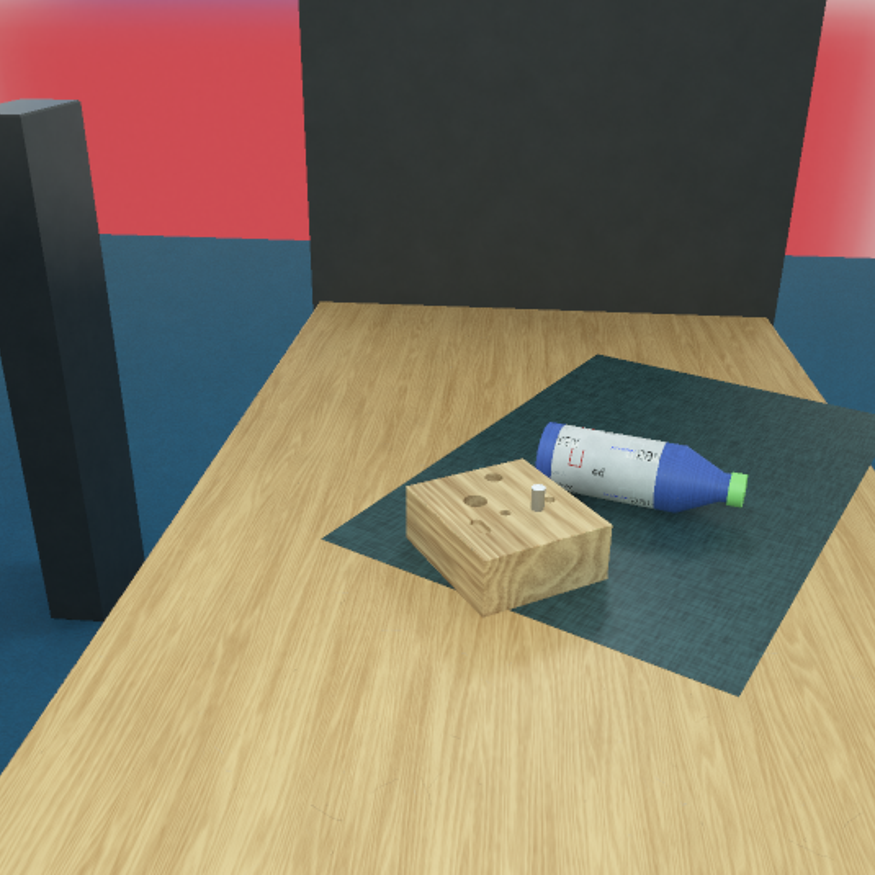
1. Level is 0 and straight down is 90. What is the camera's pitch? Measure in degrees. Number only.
25
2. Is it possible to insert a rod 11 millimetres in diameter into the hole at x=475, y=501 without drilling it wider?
Yes
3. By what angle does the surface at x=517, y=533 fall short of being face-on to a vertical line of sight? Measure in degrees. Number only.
0
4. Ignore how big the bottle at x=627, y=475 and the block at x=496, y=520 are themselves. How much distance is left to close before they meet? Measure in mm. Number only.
25
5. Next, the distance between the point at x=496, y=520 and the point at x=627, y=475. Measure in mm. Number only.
160
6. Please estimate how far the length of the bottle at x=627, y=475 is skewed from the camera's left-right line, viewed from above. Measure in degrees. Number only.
23
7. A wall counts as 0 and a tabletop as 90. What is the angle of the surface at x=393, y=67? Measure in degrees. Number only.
0
